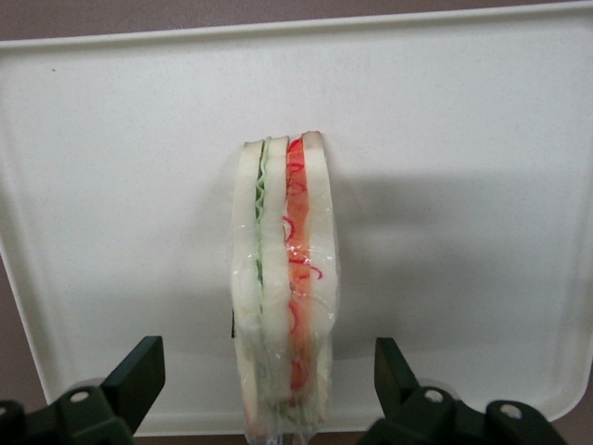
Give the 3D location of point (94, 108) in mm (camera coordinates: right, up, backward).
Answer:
(-120, 69, -209)

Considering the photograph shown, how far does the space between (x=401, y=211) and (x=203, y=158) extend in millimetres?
125

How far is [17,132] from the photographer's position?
0.214 metres

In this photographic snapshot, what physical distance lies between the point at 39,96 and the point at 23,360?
187 mm

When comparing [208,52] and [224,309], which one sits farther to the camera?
[224,309]

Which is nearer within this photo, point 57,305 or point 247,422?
point 247,422

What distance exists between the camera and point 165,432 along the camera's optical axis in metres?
0.267

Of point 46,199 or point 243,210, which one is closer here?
point 243,210

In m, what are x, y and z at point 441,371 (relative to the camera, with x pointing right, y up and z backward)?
(0.101, -0.102, -0.254)

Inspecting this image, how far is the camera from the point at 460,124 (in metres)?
0.208

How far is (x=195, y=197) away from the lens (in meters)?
0.223

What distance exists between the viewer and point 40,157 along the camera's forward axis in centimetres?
21.8

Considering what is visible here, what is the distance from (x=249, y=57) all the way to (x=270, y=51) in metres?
0.012

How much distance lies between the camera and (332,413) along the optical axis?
0.870ft

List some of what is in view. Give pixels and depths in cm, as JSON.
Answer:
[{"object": "sandwich", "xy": [286, 288], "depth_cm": 16.0}]

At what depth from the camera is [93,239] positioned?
0.232 meters

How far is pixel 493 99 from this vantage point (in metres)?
0.204

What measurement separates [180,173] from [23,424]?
148 millimetres
